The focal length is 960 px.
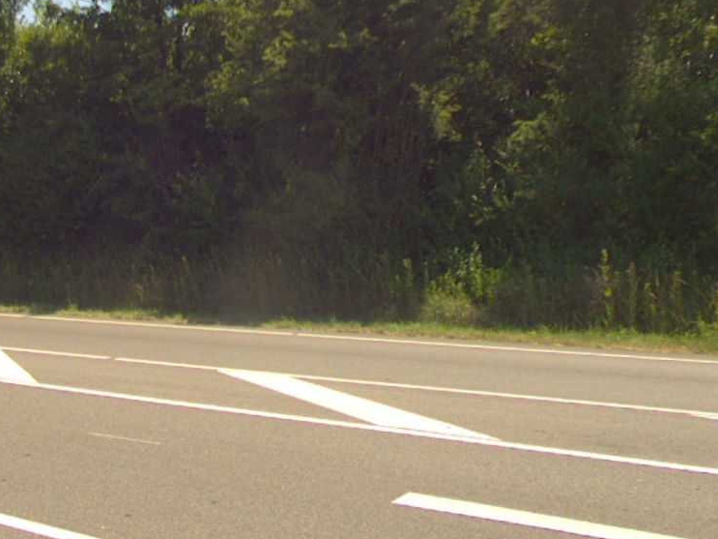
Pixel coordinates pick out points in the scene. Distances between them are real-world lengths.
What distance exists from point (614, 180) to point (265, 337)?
6.65 m

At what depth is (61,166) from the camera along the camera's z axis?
70.0ft

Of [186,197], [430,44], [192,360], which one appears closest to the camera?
[192,360]

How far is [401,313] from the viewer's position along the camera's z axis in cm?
1648

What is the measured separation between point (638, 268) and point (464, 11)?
17.5ft

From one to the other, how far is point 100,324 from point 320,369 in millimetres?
6402

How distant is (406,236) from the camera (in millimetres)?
18373

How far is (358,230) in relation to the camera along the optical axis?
60.7ft

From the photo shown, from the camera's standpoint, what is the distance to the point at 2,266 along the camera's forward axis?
71.9 feet

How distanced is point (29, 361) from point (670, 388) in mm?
6739

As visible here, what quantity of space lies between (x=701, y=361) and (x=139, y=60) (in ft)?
47.0

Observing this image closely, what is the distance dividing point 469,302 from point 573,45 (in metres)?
4.77

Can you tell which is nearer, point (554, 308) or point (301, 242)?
point (554, 308)

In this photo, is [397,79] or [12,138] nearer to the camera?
[397,79]

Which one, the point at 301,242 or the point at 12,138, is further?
the point at 12,138

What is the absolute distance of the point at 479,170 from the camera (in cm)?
1781

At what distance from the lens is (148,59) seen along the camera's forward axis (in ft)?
68.6

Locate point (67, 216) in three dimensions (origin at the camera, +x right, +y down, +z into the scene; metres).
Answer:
(-6.68, -1.17, 21.45)

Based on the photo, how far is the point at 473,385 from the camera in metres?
9.86

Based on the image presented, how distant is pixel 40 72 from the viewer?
2227cm

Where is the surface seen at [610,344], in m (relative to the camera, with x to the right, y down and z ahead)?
(3.10, 0.90, 13.30)

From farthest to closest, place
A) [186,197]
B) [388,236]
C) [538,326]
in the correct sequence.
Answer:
[186,197] → [388,236] → [538,326]

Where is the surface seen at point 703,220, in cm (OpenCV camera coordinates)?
(517, -78, 1635)
